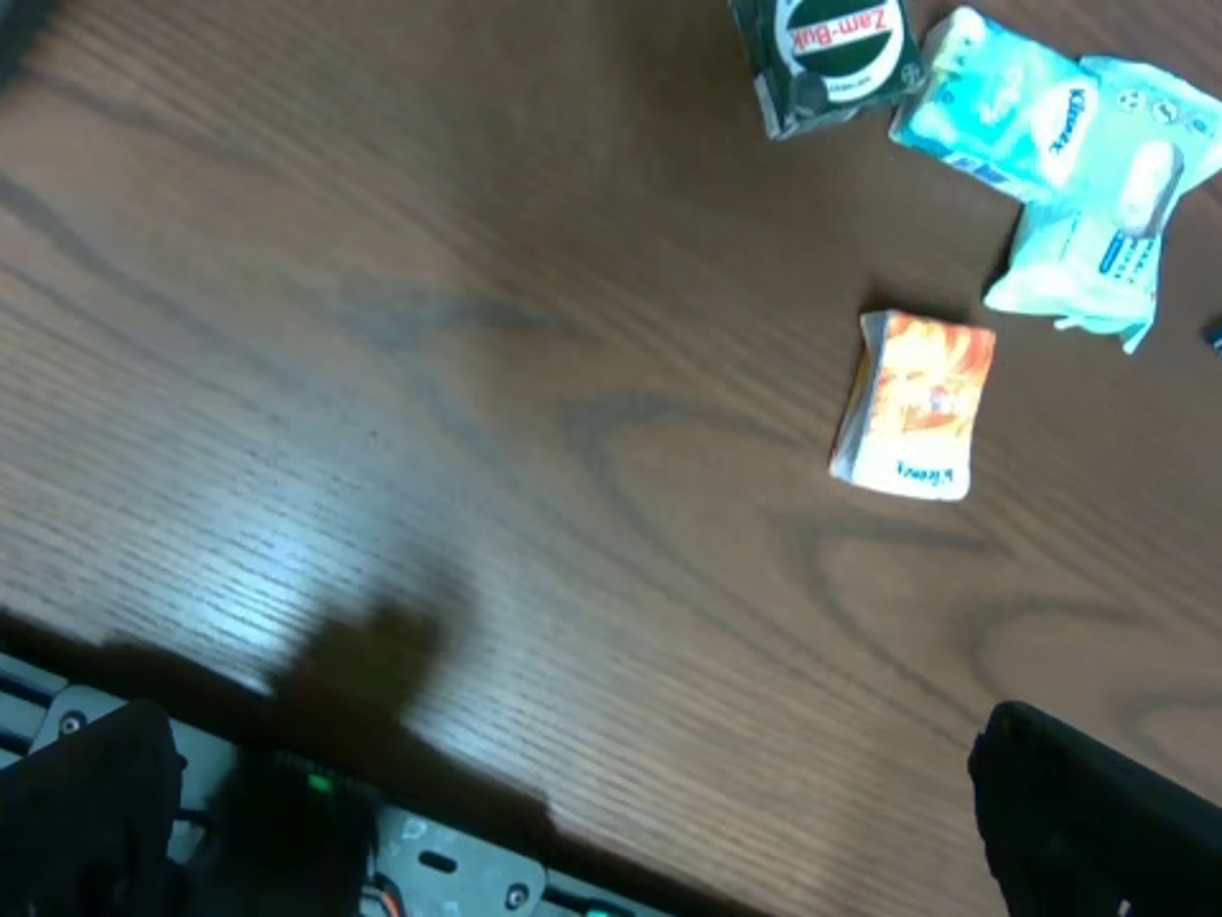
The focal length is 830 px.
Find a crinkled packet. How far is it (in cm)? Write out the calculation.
Pixel: (927, 360)
Endpoints: (896, 492), (931, 320)
Size in the image = sqrt((931 - 896)^2 + (492 - 320)^2) = 176 px
True size ≈ 7.1 cm
Depth = focal length * true size / size in the image = 830 * 7.1 / 176 = 33.5 cm
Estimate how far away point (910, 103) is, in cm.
34.0
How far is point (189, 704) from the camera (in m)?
0.333
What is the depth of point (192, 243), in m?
0.320
